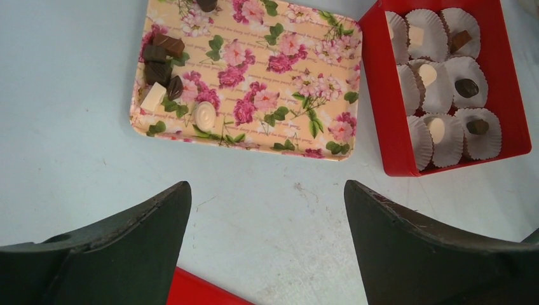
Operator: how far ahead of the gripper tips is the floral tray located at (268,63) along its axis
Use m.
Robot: Approximately 0.258 m.
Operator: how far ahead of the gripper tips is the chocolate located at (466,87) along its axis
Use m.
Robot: Approximately 0.275 m.
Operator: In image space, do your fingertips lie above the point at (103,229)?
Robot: Yes.
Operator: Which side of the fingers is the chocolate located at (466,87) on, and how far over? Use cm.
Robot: 31.7 cm right.
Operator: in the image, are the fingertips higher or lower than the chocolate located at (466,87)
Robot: Lower.
